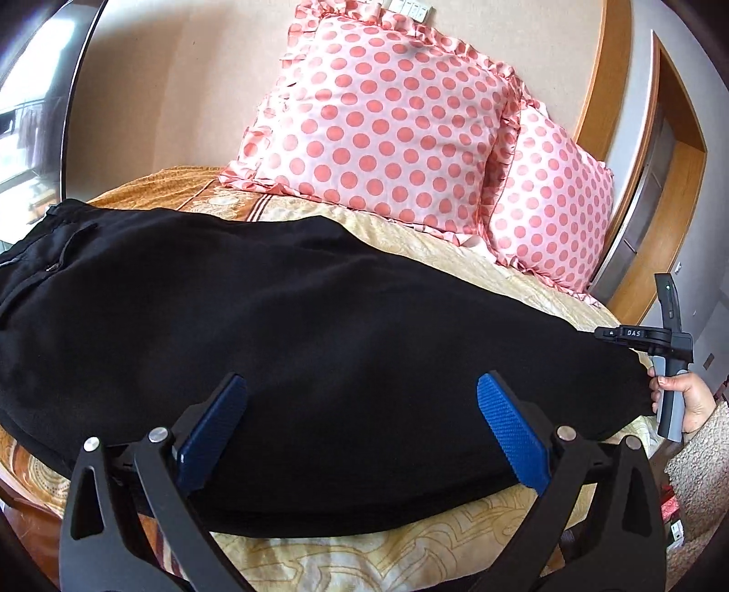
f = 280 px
The spot at column 410, row 409 is at a depth of 14.0 centimeters.
Between the spot at column 394, row 77 and the spot at column 327, row 452, the one that lies farther from the camera is the spot at column 394, row 77.
Comparing the spot at column 271, row 222 with the spot at column 250, row 112, the object at greater depth is the spot at column 250, row 112.
The z-distance from the camera to the spot at column 306, row 102 is 38.1 centimeters.
The distance between the lens and the spot at column 219, row 446 is 7.6 centimeters.
The distance separating the spot at column 271, row 222 and the spot at column 410, row 409 is roughly 22.4 centimeters.
